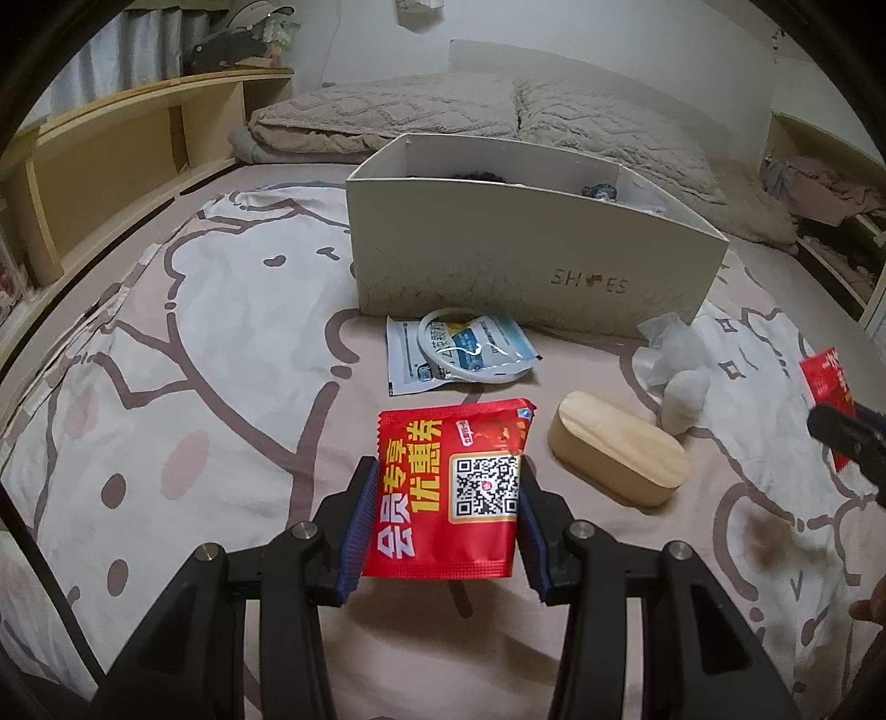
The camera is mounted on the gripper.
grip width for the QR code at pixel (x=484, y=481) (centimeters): 2.0
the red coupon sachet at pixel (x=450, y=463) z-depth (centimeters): 10.7
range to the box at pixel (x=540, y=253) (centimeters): 22.1
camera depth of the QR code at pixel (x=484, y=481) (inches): 4.0
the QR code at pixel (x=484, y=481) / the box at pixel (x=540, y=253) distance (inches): 7.0
